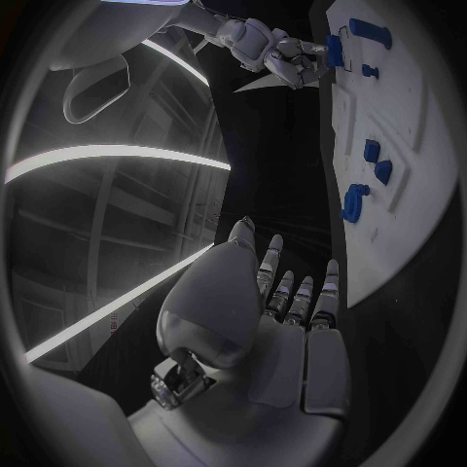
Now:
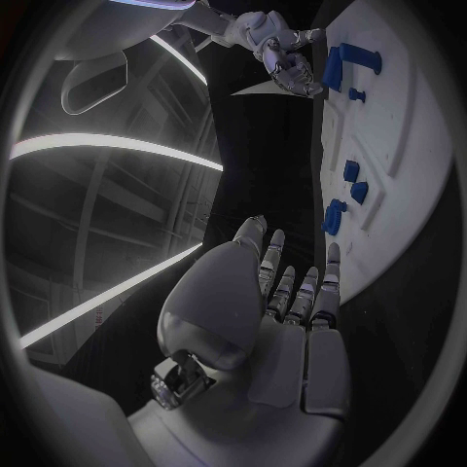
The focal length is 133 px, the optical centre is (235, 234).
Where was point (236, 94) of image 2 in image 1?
[239, 91]
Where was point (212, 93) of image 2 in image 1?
[214, 93]
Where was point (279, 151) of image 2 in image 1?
[286, 144]
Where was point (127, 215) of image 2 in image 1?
[138, 221]
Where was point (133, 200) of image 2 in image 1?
[143, 207]
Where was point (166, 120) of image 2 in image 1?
[171, 124]
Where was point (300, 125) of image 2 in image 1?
[305, 115]
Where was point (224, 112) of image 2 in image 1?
[228, 110]
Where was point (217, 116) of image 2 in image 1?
[221, 115]
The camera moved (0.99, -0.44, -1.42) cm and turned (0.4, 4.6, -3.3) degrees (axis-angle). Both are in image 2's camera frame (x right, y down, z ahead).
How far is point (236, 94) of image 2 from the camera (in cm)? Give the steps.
Match in image 1: (239, 91)
Lens distortion: small
Without the rotation = (239, 91) rotated by (-0.4, -4.6, 3.3) degrees = (236, 93)
Parallax in y = 93 - 94 = -1 px, too small to triangulate
Depth: about 101.3 cm
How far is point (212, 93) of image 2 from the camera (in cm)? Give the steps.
Match in image 1: (214, 93)
Lens distortion: too large to triangulate
Depth: about 109.3 cm
